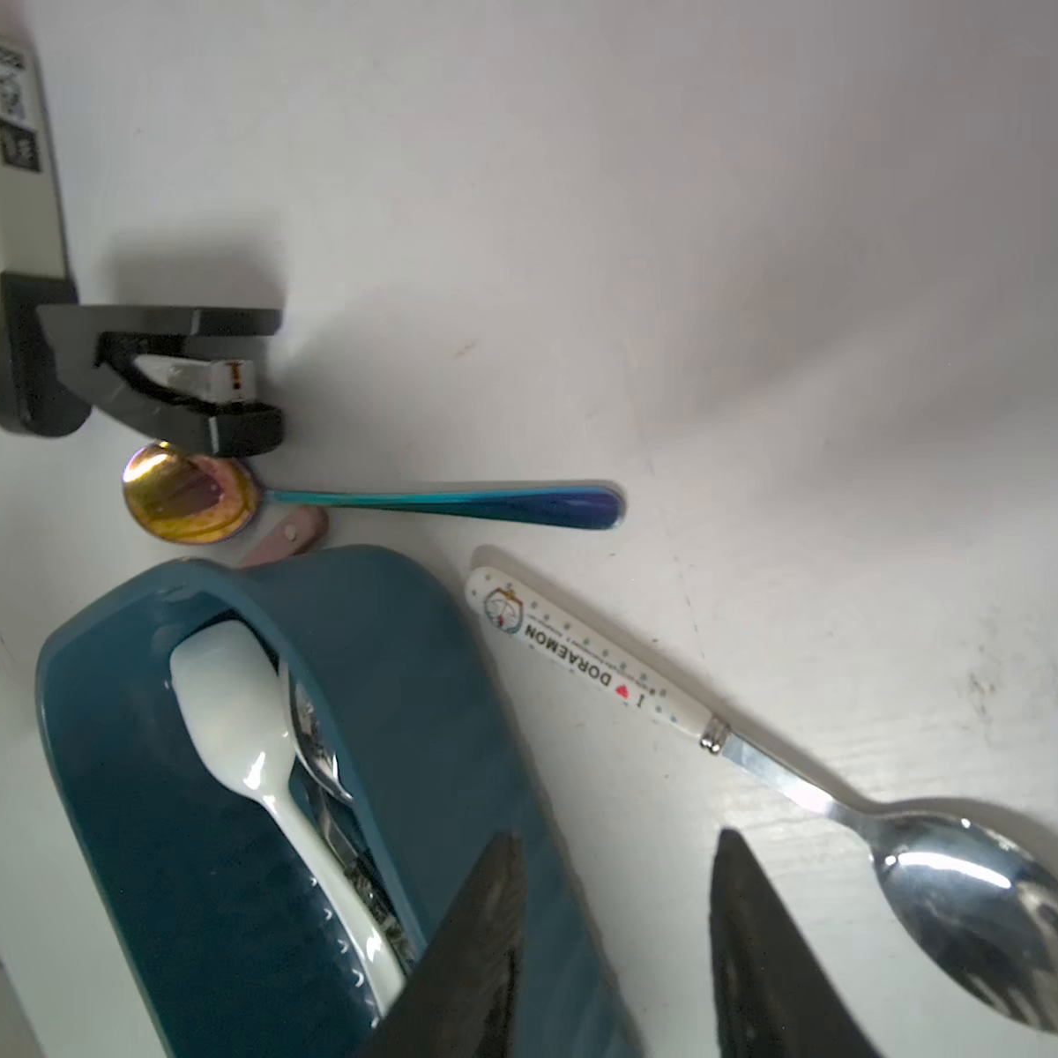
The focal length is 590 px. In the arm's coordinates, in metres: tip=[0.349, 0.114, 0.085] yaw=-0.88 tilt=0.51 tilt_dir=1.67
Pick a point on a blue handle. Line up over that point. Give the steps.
Blue handle: pixel (572, 504)
Going straight down, the gripper lands at: (715, 678)
Offset right in the image ≈ -0.041 m
Offset up in the image ≈ 0.042 m
Image right, in the arm's axes = (cos(yaw), sin(yaw)) = (cos(-0.88), sin(-0.88)) = (0.637, -0.771)
Image up, in the arm's axes = (-sin(yaw), cos(yaw)) = (0.771, 0.637)
Move = offset right × image right + offset up × image up = -0.041 × (0.637, -0.771) + 0.042 × (0.771, 0.637) = (0.006, 0.058) m
New position = tip + move = (0.349, 0.114) + (0.006, 0.058) = (0.355, 0.172) m
Distance to move = √(0.006² + 0.058²) = 0.058 m
Lined up to begin with (within 0.02 m)? 0.058 ≥ 0.02, so no
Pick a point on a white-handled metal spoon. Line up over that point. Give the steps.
White-handled metal spoon: pixel (995, 920)
Going straight down, the gripper lands at: (715, 678)
Offset right in the image ≈ 0.069 m
Offset up in the image ≈ -0.041 m
Image right, in the arm's axes = (cos(yaw), sin(yaw)) = (cos(-0.88), sin(-0.88)) = (0.637, -0.771)
Image up, in the arm's axes = (-sin(yaw), cos(yaw)) = (0.771, 0.637)
Move = offset right × image right + offset up × image up = 0.069 × (0.637, -0.771) + (-0.041) × (0.771, 0.637) = (0.012, -0.079) m
New position = tip + move = (0.349, 0.114) + (0.012, -0.079) = (0.361, 0.035) m
Distance to move = √(0.012² + (-0.079)²) = 0.080 m
Lined up to begin with (within 0.02 m)? 0.080 ≥ 0.02, so no
